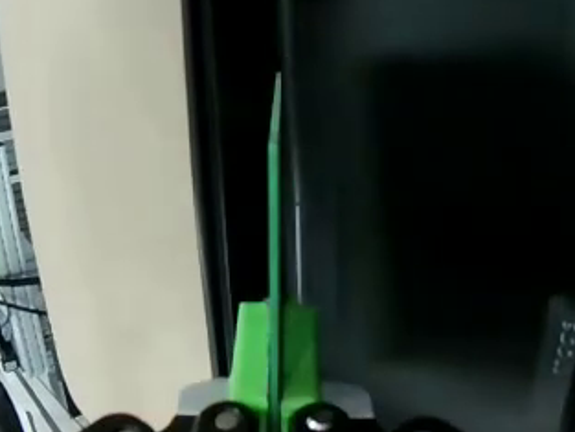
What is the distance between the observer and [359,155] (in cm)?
18.9

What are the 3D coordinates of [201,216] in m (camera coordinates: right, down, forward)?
(-0.027, 0.000, 0.206)

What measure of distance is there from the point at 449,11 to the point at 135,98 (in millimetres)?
189

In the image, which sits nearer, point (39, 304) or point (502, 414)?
point (502, 414)

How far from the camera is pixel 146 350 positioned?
1.250 feet

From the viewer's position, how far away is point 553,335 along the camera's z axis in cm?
14.7

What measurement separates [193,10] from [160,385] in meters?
0.258

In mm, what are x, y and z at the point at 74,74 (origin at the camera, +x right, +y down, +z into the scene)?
(-123, -81, 358)

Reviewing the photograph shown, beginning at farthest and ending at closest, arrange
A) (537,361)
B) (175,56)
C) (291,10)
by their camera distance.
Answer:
(175,56)
(291,10)
(537,361)

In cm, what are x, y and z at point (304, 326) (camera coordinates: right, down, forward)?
(0.4, 2.4, 14.2)

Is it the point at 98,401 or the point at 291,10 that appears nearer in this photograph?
the point at 291,10

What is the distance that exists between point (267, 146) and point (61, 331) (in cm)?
40.0

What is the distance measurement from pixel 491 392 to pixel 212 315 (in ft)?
0.322

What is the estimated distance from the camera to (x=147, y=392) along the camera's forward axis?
0.402 m

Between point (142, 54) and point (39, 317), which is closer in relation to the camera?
point (142, 54)

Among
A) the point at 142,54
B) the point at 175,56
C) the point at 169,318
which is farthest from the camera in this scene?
the point at 169,318

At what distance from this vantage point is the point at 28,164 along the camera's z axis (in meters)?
0.489

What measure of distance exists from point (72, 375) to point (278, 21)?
1.498 feet

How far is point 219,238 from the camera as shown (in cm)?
21.0

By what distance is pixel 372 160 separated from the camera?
0.185 m

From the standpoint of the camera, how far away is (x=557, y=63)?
0.130m

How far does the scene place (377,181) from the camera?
18.6 cm

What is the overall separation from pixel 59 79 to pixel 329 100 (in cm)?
24.9
